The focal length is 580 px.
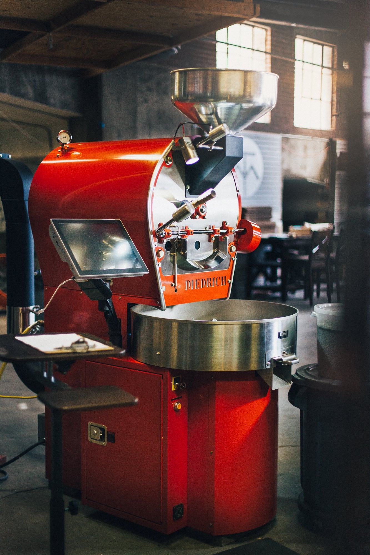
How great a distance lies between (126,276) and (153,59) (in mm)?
6647

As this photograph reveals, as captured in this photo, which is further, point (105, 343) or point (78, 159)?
point (78, 159)

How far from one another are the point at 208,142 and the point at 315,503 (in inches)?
62.7

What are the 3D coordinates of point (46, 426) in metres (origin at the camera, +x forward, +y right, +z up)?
(2.88, -0.69, -0.74)

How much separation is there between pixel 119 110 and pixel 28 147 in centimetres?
129

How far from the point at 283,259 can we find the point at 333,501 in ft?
24.6

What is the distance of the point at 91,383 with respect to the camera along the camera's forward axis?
259cm

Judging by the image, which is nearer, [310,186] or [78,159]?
[78,159]

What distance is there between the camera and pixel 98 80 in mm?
7312

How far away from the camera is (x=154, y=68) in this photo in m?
8.29

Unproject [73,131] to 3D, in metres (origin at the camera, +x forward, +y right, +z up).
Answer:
(7.64, -1.48, 1.93)

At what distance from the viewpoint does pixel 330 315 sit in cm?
247

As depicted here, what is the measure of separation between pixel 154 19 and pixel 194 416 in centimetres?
321

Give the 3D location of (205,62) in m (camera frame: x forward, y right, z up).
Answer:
(9.88, 0.36, 3.68)

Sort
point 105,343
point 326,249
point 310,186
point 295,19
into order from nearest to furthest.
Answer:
point 105,343
point 295,19
point 326,249
point 310,186

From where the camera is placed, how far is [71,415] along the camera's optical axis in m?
2.75

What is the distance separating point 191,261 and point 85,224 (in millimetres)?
543

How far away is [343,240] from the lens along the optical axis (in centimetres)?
84

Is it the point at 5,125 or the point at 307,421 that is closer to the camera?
the point at 307,421

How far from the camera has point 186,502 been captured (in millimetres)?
2420

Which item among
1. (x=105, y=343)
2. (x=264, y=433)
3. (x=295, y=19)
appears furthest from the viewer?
(x=295, y=19)

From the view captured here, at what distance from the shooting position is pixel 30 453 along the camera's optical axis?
10.9 ft

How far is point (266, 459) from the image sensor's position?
244cm
